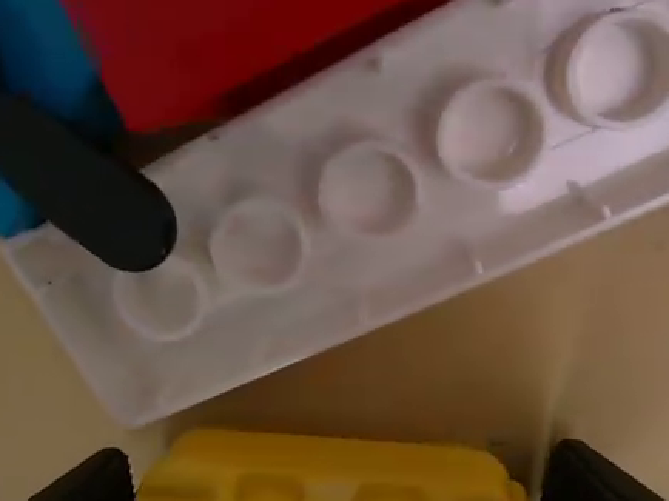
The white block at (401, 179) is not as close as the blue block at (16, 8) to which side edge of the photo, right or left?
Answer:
Left.
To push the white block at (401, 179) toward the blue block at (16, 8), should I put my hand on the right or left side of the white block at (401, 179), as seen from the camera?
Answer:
Right.
